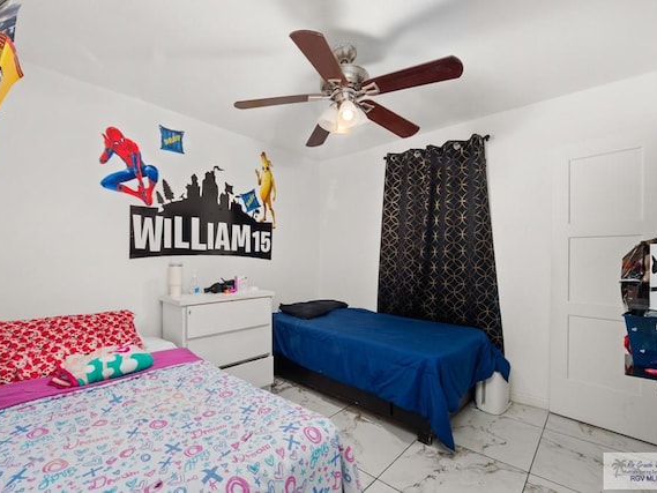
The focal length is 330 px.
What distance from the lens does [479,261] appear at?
9.26ft

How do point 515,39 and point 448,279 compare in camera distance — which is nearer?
point 515,39

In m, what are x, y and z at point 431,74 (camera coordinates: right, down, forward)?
(0.50, -0.84, 1.61)

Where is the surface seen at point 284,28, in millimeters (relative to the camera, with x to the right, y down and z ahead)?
(-236, -1172, 1745)

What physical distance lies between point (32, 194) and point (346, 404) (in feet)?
8.84

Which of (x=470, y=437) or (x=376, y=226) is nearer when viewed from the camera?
(x=470, y=437)

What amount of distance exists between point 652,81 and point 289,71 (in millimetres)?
2419

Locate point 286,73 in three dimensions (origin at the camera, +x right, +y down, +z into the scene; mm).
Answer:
(-276, -1147, 2152)

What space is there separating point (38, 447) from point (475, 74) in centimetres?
294

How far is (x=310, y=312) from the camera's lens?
308 centimetres

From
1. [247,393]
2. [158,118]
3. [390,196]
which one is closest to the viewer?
[247,393]

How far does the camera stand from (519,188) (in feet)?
9.02

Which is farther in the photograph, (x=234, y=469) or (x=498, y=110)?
(x=498, y=110)

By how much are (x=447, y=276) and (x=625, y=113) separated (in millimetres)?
1686

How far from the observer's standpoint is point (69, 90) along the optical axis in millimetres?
2203

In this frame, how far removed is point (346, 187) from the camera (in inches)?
152

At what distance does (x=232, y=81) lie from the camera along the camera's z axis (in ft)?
7.43

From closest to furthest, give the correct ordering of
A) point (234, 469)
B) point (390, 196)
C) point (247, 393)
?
point (234, 469), point (247, 393), point (390, 196)

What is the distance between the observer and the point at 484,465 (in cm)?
194

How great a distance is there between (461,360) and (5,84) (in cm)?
252

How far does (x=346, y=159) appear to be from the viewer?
3.89m

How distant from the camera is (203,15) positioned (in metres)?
1.65

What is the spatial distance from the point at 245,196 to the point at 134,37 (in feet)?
5.34
